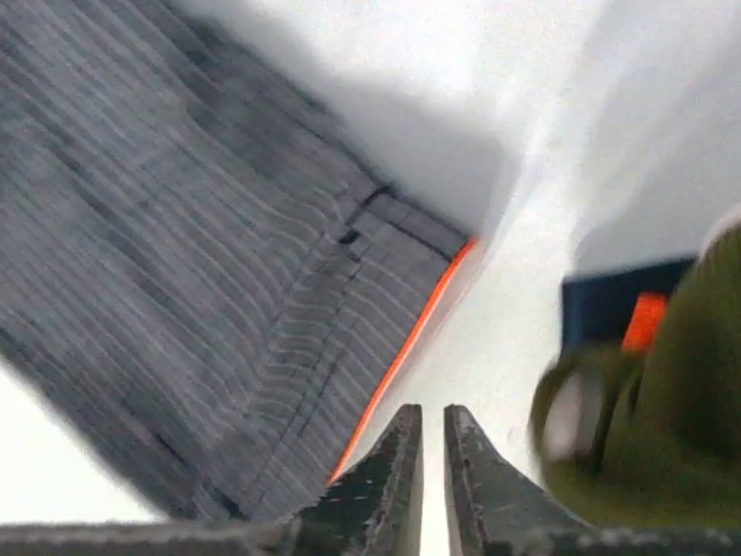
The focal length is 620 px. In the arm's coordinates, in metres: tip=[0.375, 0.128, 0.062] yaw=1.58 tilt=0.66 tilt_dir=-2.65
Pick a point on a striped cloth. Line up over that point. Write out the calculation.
Striped cloth: at (142, 219)
Where the gripper would land: (488, 353)
Offset right in the picture ~ -0.130 m
Offset up in the picture ~ 0.037 m
Picture right, in the arm's axes = (cos(yaw), sin(yaw)) = (cos(1.58), sin(1.58)) = (-0.009, 1.000)
Picture up, in the arm's axes = (-sin(yaw), cos(yaw)) = (-1.000, -0.009)
Move = offset right * picture right + offset up * picture up = -0.130 * (-0.009, 1.000) + 0.037 * (-1.000, -0.009) = (-0.036, -0.130) m
Goal = tip + move = (0.375, 0.128) + (-0.036, -0.130) = (0.339, -0.002) m
Distance to move = sqrt((-0.036)**2 + (-0.130)**2) = 0.135 m
Lined up before the move (within 0.02 m)? 0.135 >= 0.02, so no
